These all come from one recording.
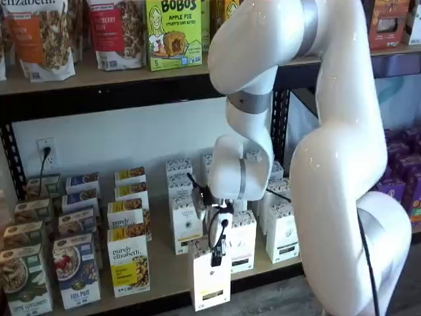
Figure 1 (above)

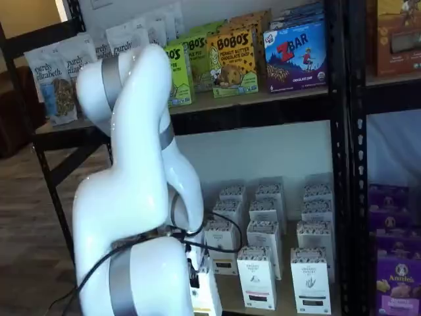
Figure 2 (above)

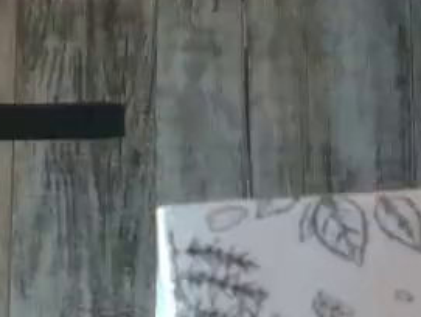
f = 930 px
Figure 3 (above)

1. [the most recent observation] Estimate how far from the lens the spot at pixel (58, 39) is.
49 centimeters
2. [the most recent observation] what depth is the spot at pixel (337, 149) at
49 centimeters
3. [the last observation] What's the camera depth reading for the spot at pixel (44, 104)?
48 centimeters
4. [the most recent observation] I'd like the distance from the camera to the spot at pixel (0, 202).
46 centimeters
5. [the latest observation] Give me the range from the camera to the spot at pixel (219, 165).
48 centimeters
